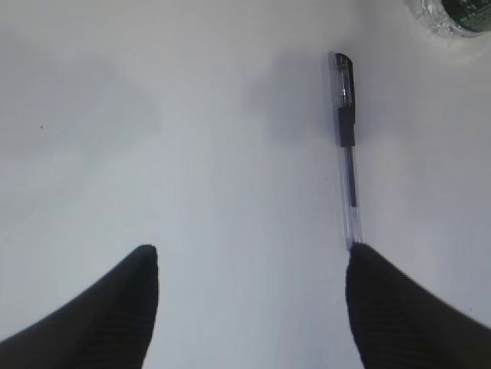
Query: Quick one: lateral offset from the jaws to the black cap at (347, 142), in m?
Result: 0.073 m to the right
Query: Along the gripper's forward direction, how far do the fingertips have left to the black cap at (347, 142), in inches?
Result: approx. 6.7 in
